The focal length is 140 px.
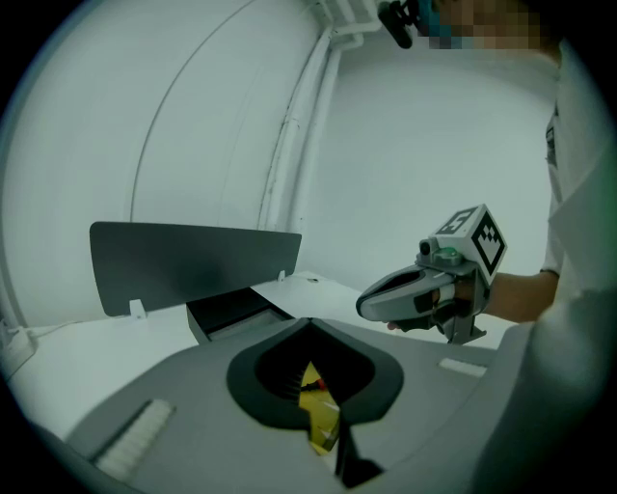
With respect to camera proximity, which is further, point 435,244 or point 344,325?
point 435,244

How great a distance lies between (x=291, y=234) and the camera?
0.714 meters

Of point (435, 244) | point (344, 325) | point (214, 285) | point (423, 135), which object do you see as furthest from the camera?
point (423, 135)

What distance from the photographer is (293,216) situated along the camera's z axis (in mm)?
819

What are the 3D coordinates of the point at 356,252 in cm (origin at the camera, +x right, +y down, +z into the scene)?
(28.6, 3.5, 85.0)

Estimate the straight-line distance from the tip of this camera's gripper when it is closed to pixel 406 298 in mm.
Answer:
85

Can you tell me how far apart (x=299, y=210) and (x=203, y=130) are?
584mm

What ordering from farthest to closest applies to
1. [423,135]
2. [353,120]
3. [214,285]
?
1. [353,120]
2. [423,135]
3. [214,285]

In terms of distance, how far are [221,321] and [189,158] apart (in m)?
0.500

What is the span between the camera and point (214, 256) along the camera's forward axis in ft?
1.346

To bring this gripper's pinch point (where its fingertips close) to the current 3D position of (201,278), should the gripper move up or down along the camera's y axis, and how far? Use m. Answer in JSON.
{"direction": "down", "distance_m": 0.046}

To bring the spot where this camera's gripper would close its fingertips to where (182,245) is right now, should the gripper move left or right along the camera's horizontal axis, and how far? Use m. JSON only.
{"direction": "left", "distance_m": 0.346}

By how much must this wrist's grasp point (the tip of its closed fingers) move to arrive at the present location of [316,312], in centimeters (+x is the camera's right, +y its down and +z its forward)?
(2.3, 20.2, 42.6)

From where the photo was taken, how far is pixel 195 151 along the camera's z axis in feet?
1.181

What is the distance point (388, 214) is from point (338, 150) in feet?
1.748

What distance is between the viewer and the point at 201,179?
41.2cm

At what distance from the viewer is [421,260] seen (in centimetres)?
16.7

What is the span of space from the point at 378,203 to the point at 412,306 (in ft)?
2.573

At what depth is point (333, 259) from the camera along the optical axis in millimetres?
922

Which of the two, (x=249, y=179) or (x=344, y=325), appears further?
(x=249, y=179)

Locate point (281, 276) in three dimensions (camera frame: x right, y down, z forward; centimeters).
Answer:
(-13.8, 15.5, 73.6)

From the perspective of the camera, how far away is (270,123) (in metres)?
0.565

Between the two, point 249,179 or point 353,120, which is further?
point 353,120

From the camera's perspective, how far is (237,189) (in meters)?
0.549

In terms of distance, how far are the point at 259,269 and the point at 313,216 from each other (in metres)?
0.532

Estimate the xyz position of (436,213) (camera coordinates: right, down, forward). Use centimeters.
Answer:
(69.8, -17.9, 63.6)

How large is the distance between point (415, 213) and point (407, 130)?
537 mm
